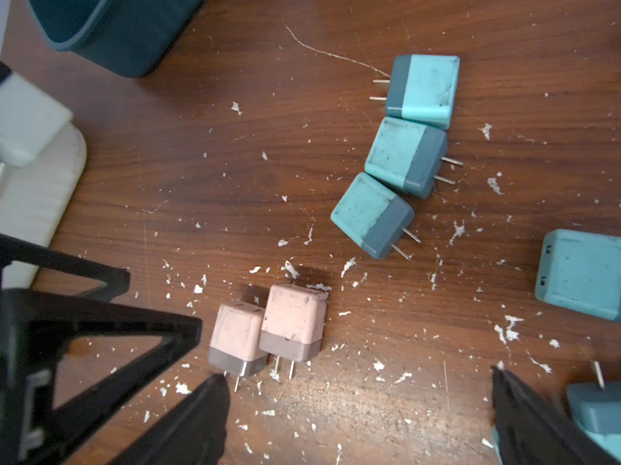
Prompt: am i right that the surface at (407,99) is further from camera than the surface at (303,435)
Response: nope

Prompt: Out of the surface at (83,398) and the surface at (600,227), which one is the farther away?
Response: the surface at (600,227)

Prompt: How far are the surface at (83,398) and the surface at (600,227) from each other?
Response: 11.0 inches

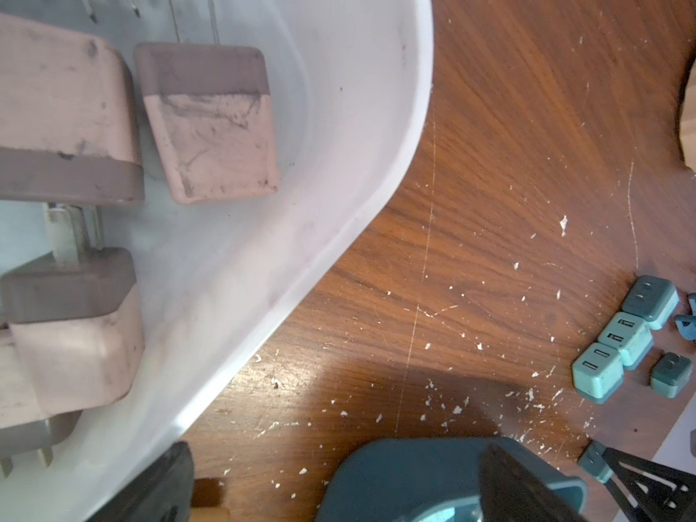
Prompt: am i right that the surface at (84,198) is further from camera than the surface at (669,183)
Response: nope

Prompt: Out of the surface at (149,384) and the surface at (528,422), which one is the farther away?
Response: the surface at (528,422)

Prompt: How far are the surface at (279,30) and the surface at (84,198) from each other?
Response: 3.7 inches

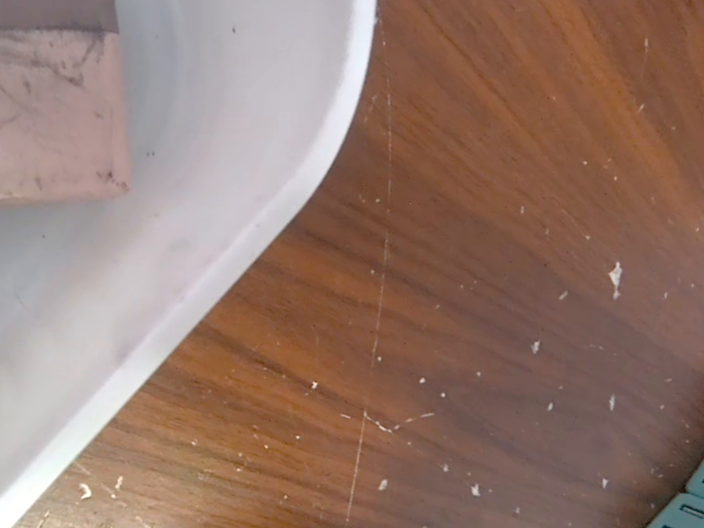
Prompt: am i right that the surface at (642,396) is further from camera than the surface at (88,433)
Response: yep

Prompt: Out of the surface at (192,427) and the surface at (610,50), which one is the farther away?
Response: the surface at (610,50)

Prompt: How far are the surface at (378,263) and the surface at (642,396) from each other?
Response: 7.6 inches

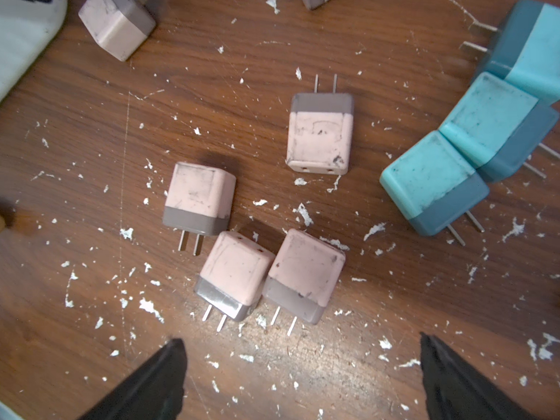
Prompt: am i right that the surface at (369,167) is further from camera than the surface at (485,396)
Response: yep

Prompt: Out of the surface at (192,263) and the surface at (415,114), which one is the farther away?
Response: the surface at (192,263)

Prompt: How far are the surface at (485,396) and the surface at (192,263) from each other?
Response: 7.5 inches

